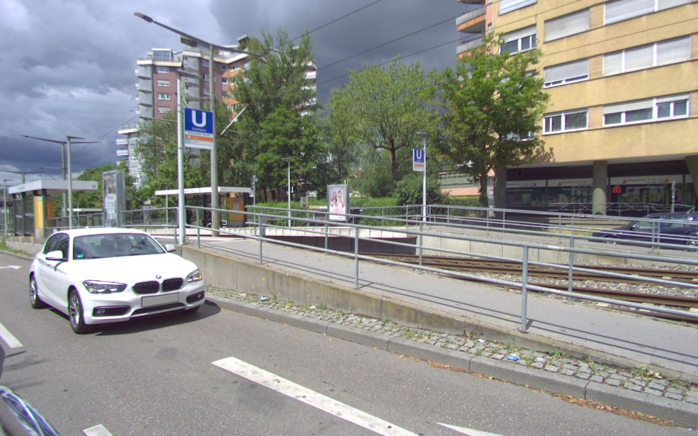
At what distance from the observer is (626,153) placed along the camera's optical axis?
71.4 feet

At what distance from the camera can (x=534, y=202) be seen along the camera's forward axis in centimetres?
2874

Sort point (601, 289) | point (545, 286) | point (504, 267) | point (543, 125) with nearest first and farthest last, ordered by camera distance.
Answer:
point (601, 289) < point (545, 286) < point (504, 267) < point (543, 125)

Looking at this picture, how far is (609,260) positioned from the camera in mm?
11728

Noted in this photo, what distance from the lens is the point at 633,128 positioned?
70.6ft

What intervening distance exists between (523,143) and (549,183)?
15.1ft

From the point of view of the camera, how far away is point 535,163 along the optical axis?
82.6ft

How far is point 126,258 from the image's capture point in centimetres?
629

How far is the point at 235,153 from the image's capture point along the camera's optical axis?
61.2 m

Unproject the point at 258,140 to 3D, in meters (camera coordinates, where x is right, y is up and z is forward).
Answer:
(-11.89, 9.92, 53.28)

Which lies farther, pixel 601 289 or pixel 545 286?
pixel 545 286

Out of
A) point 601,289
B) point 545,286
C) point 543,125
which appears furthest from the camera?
point 543,125

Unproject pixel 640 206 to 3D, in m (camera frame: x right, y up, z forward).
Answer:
(17.80, 0.67, 24.53)

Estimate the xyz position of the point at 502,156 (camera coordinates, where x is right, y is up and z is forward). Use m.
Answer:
(9.08, 3.53, 23.85)

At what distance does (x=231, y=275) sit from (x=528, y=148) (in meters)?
21.3

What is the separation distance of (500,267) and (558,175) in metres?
19.8

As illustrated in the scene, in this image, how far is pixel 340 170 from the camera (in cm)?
6153

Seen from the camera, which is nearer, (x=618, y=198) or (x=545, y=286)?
(x=545, y=286)

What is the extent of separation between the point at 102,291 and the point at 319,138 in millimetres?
48106

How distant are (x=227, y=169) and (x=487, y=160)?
133 ft

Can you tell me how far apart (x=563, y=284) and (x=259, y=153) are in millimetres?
54660

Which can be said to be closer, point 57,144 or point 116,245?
point 116,245

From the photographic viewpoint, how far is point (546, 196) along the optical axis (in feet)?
92.0
